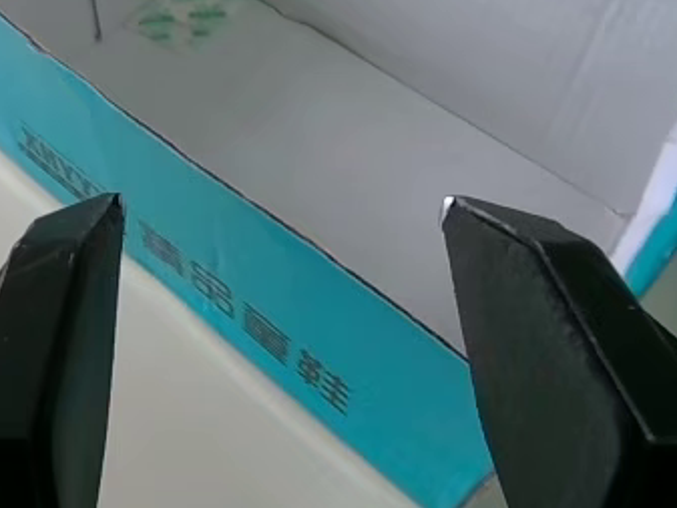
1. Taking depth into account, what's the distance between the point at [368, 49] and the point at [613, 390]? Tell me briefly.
~25 centimeters
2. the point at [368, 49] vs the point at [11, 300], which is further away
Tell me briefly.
The point at [368, 49] is more distant.
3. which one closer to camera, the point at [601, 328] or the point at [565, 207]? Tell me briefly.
The point at [601, 328] is closest.
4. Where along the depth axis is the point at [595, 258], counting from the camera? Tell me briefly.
About 8 centimeters from the camera.
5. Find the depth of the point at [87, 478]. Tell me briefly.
It's roughly 7 centimeters from the lens.
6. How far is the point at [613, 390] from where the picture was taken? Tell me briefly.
Depth: 7 centimeters.
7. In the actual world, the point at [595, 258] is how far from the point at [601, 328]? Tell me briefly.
Close to 1 centimeter.
